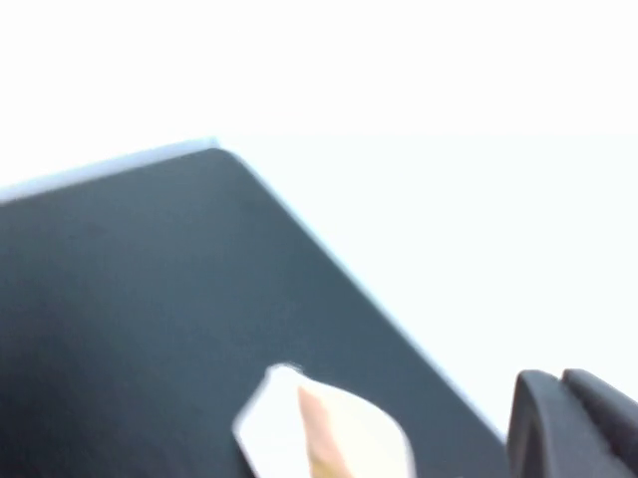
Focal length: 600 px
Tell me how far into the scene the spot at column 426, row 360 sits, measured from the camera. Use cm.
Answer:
Maybe 67 cm.
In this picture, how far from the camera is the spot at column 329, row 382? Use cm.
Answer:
62 cm.
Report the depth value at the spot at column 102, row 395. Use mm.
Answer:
Maybe 555 mm.
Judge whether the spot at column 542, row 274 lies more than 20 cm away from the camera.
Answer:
yes
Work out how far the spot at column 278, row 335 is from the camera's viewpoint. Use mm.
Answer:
It's 650 mm away.
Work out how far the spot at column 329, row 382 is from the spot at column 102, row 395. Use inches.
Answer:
It's about 9 in.
